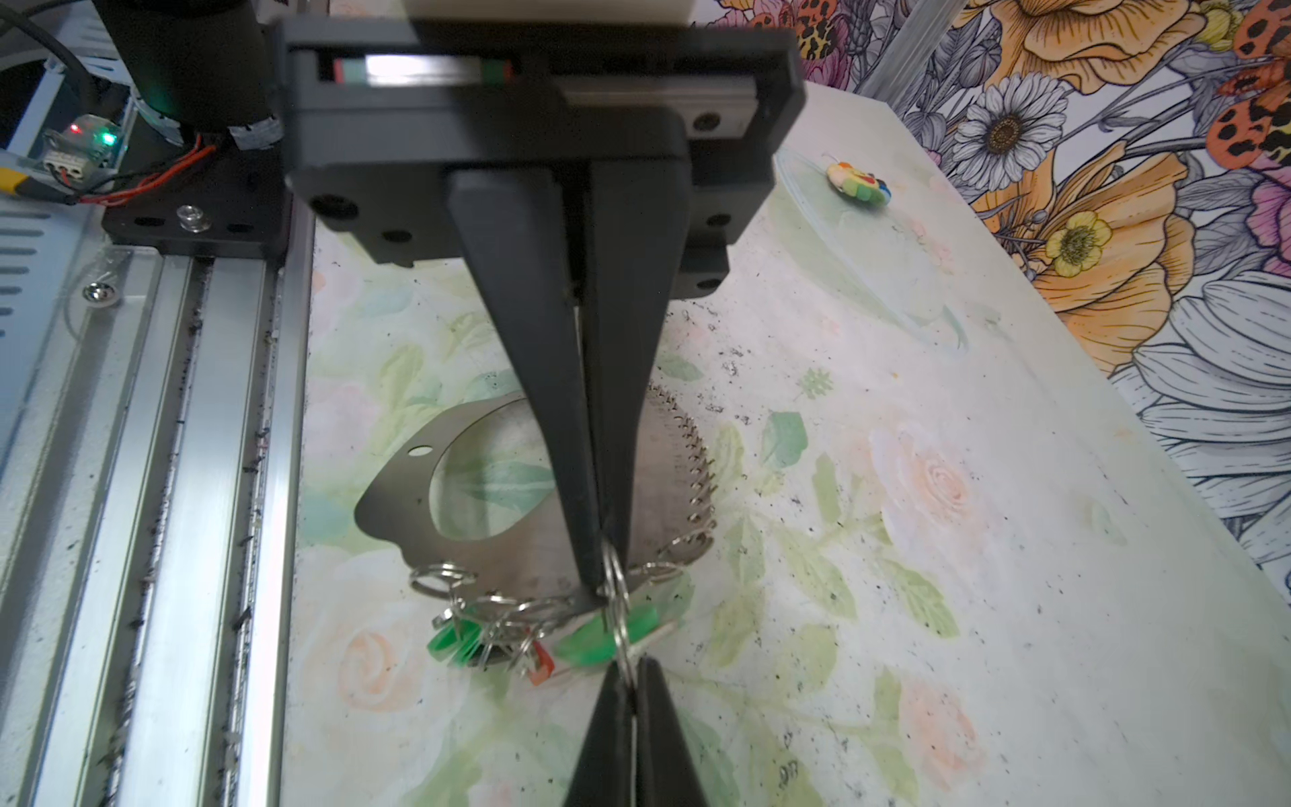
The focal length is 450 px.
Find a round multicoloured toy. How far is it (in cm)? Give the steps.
Pixel: (858, 183)
Edge pixels: (826, 170), (890, 200)
Size in the image = √((890 - 826)² + (200 - 170)²) = 71 px
True size ≈ 7.1 cm
Distance = focal length · true size / size in the image = 450 · 7.1 / 71 = 45.0 cm
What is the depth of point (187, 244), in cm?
22.2
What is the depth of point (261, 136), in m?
0.25
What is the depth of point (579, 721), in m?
0.18
